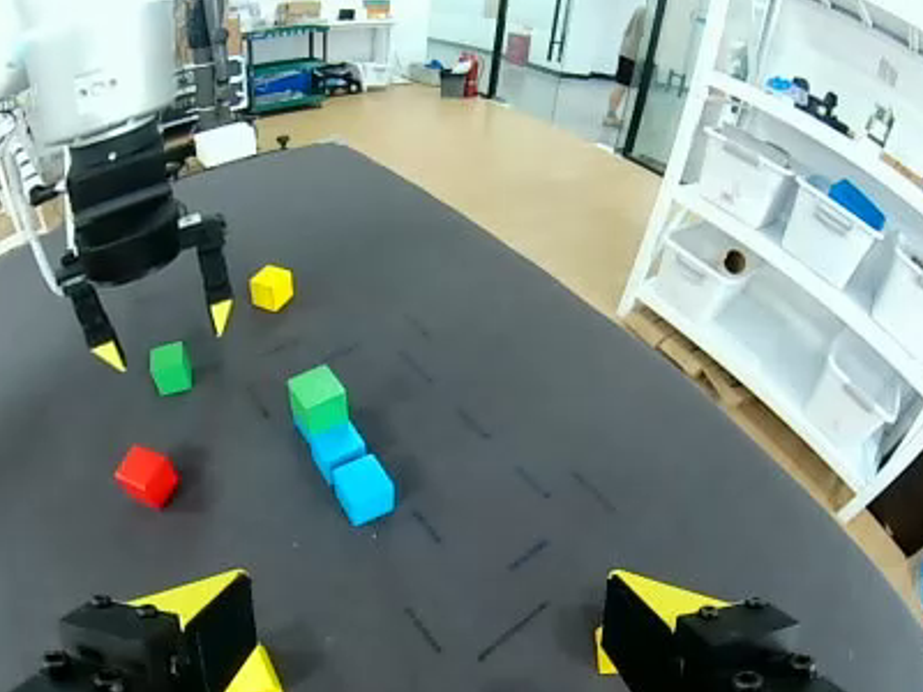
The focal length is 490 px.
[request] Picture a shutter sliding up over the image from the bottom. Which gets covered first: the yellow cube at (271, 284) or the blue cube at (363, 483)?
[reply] the blue cube
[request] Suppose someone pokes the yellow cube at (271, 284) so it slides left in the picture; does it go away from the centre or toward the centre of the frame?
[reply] away from the centre
